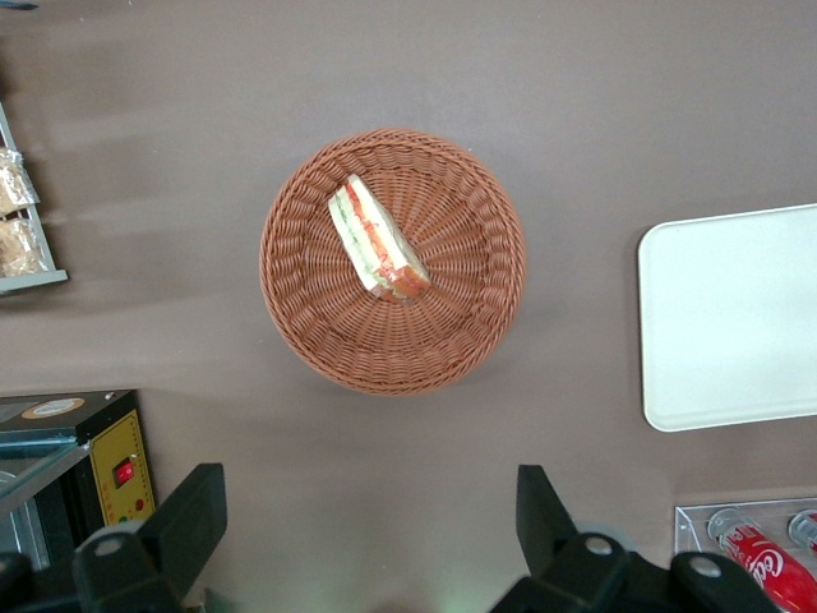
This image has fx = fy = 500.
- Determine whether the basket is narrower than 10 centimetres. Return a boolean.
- False
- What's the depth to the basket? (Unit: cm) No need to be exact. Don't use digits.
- Sixty-one centimetres.
